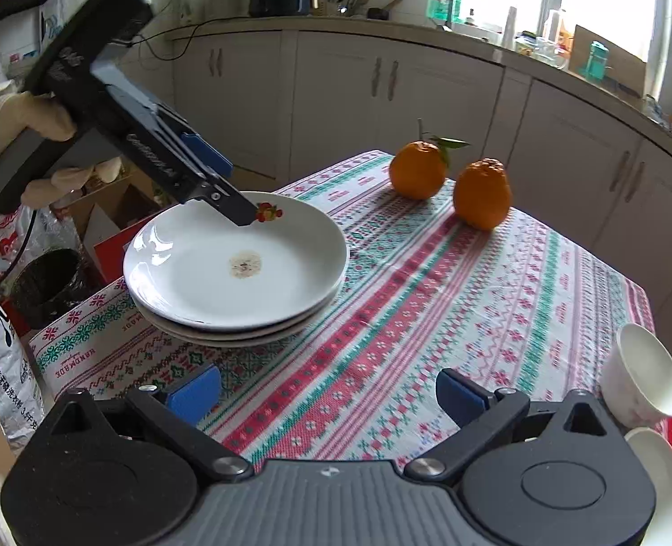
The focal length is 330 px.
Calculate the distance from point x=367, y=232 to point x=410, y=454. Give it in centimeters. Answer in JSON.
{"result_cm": 24.5}

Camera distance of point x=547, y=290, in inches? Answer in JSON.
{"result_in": 13.2}

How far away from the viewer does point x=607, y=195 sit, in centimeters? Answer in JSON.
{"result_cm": 74.2}

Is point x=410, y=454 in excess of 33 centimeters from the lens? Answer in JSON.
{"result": false}

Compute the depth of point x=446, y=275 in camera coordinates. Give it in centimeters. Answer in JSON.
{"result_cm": 32.9}

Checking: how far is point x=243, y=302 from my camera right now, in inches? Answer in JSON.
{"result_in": 9.8}

